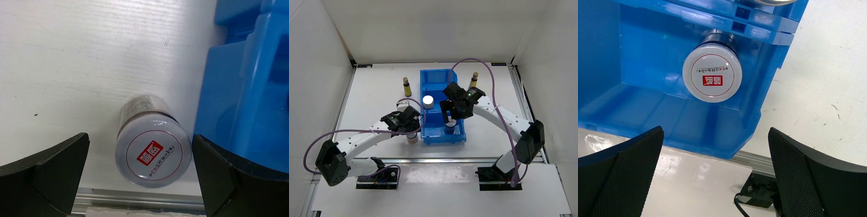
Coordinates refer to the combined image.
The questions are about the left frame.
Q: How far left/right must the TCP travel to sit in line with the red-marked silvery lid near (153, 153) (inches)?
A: Right: 0.4 inches.
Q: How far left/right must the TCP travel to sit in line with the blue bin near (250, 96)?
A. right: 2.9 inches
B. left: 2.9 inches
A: A
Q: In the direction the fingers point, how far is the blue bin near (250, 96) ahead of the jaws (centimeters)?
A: 0.6 centimeters.
